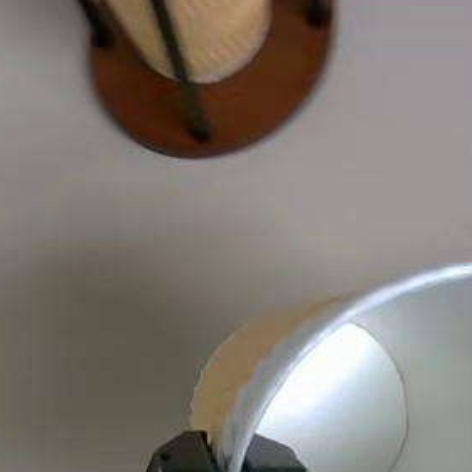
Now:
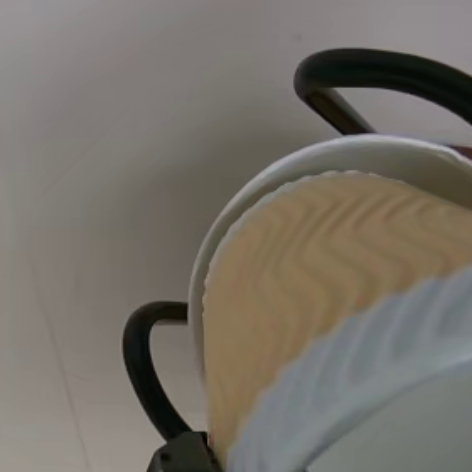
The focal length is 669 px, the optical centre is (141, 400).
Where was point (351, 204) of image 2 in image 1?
moved
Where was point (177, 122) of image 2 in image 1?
out of view
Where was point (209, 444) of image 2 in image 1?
on the gripper
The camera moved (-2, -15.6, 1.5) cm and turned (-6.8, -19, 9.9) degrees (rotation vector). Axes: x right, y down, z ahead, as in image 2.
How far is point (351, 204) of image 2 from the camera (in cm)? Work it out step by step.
In image 1: it moved, so can't triangulate
Depth by eye: about 10.4 cm
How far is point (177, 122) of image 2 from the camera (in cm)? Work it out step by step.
In image 1: out of view, so can't triangulate
Depth by eye: about 28.2 cm
